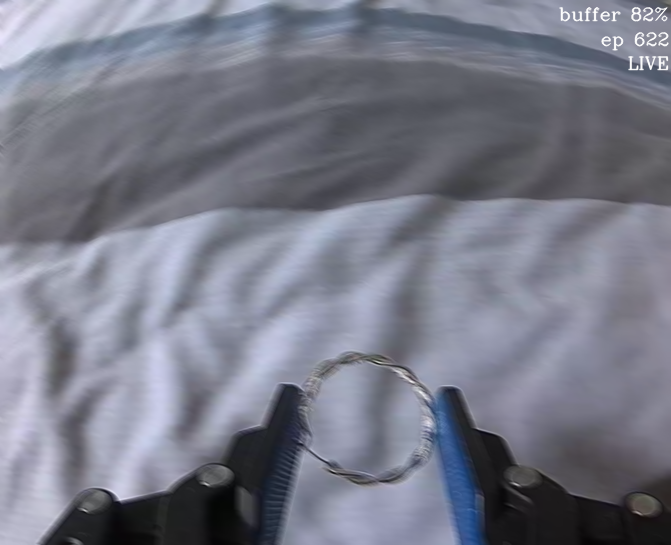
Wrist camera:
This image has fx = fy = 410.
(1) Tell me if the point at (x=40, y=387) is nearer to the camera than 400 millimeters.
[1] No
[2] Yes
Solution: [2]
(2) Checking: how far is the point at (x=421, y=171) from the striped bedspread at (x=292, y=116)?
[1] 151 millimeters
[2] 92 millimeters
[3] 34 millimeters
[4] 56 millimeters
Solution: [2]
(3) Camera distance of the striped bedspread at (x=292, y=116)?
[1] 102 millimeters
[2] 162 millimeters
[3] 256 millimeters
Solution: [3]
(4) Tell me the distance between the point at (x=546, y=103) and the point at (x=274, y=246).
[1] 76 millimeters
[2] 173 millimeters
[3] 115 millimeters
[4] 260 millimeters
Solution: [4]
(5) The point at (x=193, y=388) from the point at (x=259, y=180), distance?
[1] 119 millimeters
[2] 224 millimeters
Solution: [1]
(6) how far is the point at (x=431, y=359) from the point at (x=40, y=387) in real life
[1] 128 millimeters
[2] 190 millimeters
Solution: [2]
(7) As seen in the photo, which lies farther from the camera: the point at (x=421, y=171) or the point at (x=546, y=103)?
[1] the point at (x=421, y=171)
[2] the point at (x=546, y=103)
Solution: [2]
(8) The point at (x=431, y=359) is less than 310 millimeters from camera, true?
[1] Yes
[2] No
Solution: [1]
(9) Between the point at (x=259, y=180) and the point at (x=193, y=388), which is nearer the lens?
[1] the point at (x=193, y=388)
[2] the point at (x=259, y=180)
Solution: [1]
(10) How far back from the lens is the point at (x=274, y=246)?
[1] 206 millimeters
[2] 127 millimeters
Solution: [1]
